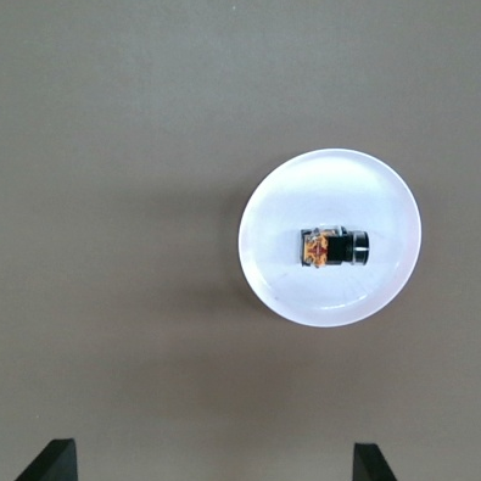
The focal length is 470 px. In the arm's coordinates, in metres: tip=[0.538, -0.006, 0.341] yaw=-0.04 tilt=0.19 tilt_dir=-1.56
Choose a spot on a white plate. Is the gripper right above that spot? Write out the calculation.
White plate: at (326, 186)
Where the gripper would land: (233, 241)
Gap right in the picture ≈ 0.096 m
Gap up in the picture ≈ 0.056 m
Picture right, in the arm's axes = (cos(yaw), sin(yaw)) = (cos(-0.04), sin(-0.04)) = (0.999, -0.040)
Picture up, in the arm's axes = (-sin(yaw), cos(yaw)) = (0.040, 0.999)
Move = gap right × picture right + gap up × picture up = 0.096 × (0.999, -0.040) + 0.056 × (0.040, 0.999) = (0.098, 0.052) m
Goal = tip + move = (0.538, -0.006) + (0.098, 0.052) = (0.636, 0.046) m
Length of the move = √(0.098² + 0.052²) = 0.111 m
Lined up (within 0.02 m)? 0.111 ≥ 0.02, so no
